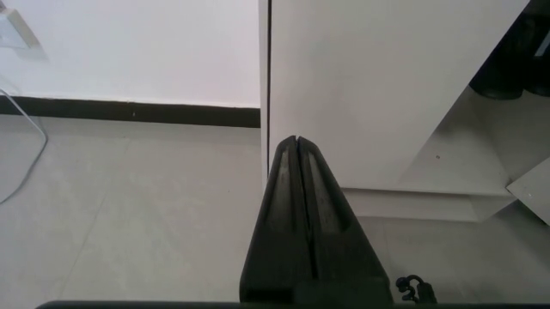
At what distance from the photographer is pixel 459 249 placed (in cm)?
67.1

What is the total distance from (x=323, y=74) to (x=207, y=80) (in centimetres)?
45.3

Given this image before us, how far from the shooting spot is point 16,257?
628mm

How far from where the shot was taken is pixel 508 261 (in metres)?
0.658

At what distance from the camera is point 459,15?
11.92 inches

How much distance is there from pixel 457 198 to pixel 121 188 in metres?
0.872

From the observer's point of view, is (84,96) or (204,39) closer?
(204,39)

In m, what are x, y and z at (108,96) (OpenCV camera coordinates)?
(-0.464, -0.179, 0.796)

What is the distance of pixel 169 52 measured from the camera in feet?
2.249

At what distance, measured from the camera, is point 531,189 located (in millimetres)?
540

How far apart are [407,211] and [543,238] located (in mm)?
347

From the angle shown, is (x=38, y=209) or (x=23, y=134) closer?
(x=38, y=209)

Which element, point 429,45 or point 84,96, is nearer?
point 429,45

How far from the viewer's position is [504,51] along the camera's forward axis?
456 mm

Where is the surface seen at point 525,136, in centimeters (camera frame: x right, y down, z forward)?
(51.7, -4.7, 55.9)

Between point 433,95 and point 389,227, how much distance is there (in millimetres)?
408

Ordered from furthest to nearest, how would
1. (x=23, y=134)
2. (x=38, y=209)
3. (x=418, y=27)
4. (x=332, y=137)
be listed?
(x=23, y=134) > (x=38, y=209) > (x=332, y=137) > (x=418, y=27)

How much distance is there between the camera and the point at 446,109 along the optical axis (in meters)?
0.407

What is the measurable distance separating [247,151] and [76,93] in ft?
1.679

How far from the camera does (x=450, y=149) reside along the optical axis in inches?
25.07

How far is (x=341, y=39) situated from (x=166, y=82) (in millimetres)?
563

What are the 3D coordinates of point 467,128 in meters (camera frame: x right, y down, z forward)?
(0.473, -0.075, 0.669)

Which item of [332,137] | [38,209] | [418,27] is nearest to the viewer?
[418,27]
